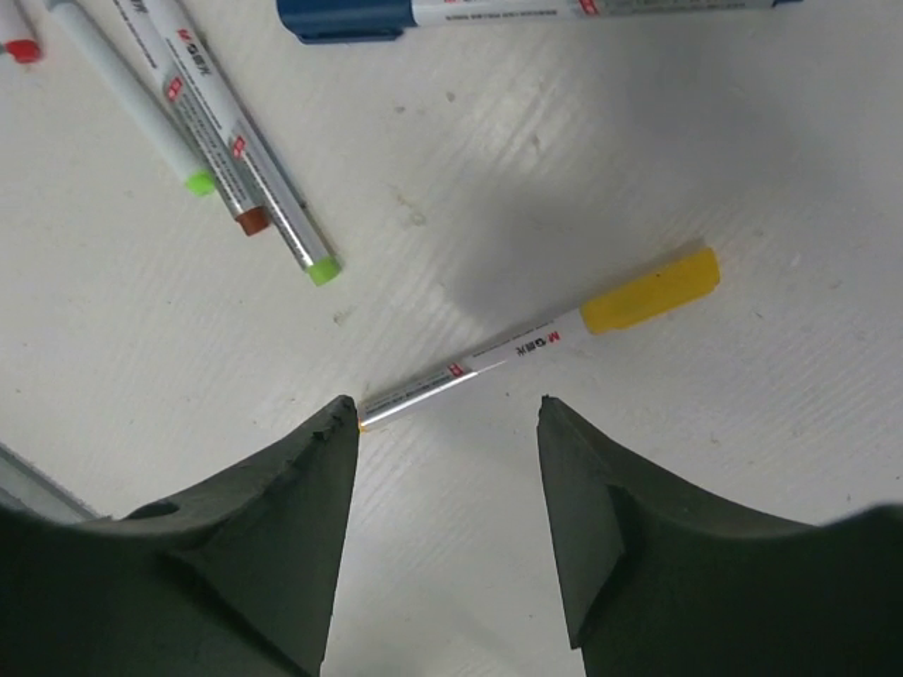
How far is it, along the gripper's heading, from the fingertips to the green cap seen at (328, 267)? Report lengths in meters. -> About 0.061 meters.
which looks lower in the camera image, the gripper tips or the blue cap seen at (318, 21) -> The gripper tips.
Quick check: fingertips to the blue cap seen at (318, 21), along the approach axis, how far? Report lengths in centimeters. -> About 9.2 centimeters.
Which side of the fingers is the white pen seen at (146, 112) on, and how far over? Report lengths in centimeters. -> Left by 10.4 centimeters.
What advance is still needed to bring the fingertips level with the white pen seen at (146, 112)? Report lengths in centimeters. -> About 9.8 centimeters.
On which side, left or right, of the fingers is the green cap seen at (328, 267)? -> Left.
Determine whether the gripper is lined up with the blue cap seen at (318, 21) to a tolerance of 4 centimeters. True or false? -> False.
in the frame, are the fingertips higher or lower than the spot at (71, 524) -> Higher.
